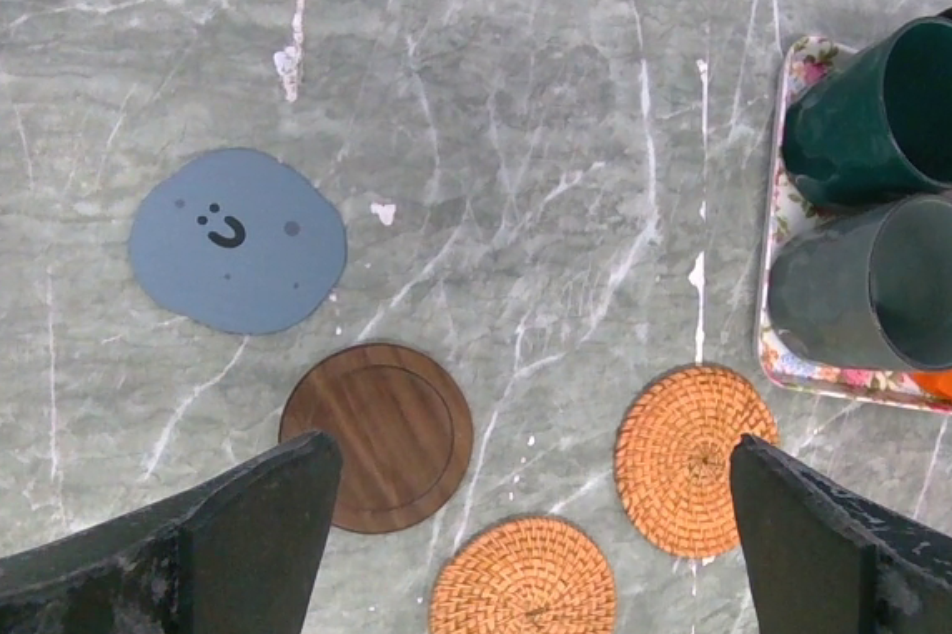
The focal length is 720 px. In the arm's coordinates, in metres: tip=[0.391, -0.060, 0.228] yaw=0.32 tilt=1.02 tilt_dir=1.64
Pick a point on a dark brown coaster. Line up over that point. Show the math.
Dark brown coaster: pixel (376, 396)
Going straight down, the gripper lands at: (381, 430)
Error right in the image: about -0.003 m
Error up in the image: about 0.016 m
Image right, in the arm's axes = (cos(yaw), sin(yaw)) = (cos(0.32), sin(0.32)) = (0.949, 0.315)
Image up, in the arm's axes = (-sin(yaw), cos(yaw)) = (-0.315, 0.949)
Move = error right * image right + error up * image up = -0.003 * (0.949, 0.315) + 0.016 * (-0.315, 0.949) = (-0.008, 0.014) m
New position = tip + move = (0.391, -0.060) + (-0.008, 0.014) = (0.383, -0.046) m
Length of the move = sqrt((-0.008)^2 + 0.014^2) = 0.016 m
Lined up to begin with (within 0.02 m)? 0.016 < 0.02, so yes
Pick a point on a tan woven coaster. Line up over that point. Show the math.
Tan woven coaster: pixel (523, 593)
Going straight down, the gripper lands at: (381, 430)
Error right in the image: about 0.074 m
Error up in the image: about -0.083 m
Image right, in the arm's axes = (cos(yaw), sin(yaw)) = (cos(0.32), sin(0.32)) = (0.949, 0.315)
Image up, in the arm's axes = (-sin(yaw), cos(yaw)) = (-0.315, 0.949)
Move = error right * image right + error up * image up = 0.074 * (0.949, 0.315) + (-0.083) * (-0.315, 0.949) = (0.096, -0.055) m
New position = tip + move = (0.391, -0.060) + (0.096, -0.055) = (0.487, -0.115) m
Length of the move = sqrt(0.096^2 + (-0.055)^2) = 0.111 m
Lined up to begin with (within 0.02 m)? 0.111 >= 0.02, so no
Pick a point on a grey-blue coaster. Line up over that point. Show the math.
Grey-blue coaster: pixel (240, 230)
Going straight down, the gripper lands at: (381, 430)
Error right in the image: about -0.066 m
Error up in the image: about 0.089 m
Image right, in the arm's axes = (cos(yaw), sin(yaw)) = (cos(0.32), sin(0.32)) = (0.949, 0.315)
Image up, in the arm's axes = (-sin(yaw), cos(yaw)) = (-0.315, 0.949)
Move = error right * image right + error up * image up = -0.066 * (0.949, 0.315) + 0.089 * (-0.315, 0.949) = (-0.091, 0.064) m
New position = tip + move = (0.391, -0.060) + (-0.091, 0.064) = (0.300, 0.004) m
Length of the move = sqrt((-0.091)^2 + 0.064^2) = 0.111 m
Lined up to begin with (within 0.02 m)? 0.111 >= 0.02, so no
